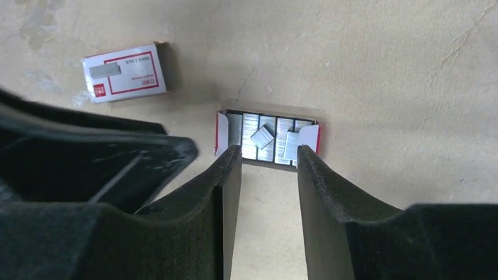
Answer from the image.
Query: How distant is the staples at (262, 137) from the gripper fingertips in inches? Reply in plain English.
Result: The staples at (262, 137) is 3.0 inches away.
